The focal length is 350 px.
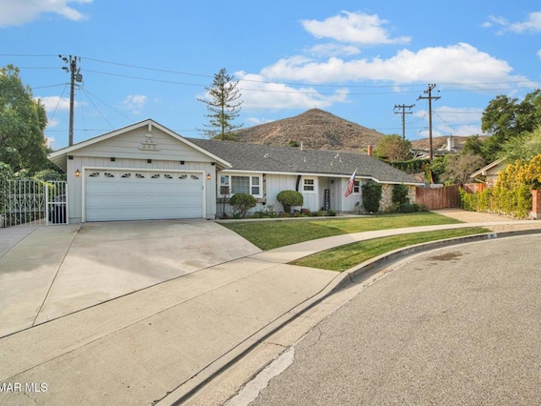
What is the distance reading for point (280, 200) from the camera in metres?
20.0

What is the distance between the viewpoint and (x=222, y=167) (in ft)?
54.6

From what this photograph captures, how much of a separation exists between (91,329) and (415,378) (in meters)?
3.91

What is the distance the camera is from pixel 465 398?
2824 mm

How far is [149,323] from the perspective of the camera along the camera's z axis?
475 centimetres

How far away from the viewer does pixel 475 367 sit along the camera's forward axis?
3311mm

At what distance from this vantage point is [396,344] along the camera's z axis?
3.94 metres

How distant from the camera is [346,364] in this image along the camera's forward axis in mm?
3562

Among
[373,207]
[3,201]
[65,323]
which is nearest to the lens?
[65,323]

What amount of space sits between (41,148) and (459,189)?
32781 millimetres

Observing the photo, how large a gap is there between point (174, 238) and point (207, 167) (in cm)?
587

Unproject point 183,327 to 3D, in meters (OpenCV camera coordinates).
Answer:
(-1.15, 1.64, 4.64)

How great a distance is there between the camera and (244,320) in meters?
4.90

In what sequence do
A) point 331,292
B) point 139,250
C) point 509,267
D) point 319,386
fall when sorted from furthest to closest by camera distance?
point 139,250 > point 509,267 > point 331,292 > point 319,386

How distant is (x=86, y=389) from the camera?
3.29 meters

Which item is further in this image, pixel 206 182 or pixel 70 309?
pixel 206 182

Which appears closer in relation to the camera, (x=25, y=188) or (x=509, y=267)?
(x=509, y=267)

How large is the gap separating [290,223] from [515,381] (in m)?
11.6

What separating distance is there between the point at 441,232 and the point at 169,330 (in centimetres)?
1177

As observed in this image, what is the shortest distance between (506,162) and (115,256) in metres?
28.7

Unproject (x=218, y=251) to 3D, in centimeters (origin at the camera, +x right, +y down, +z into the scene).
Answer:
(-138, 128, 935)

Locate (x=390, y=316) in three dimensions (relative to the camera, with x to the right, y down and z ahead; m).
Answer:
(1.68, 1.60, 4.84)

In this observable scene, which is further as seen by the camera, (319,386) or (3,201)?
(3,201)
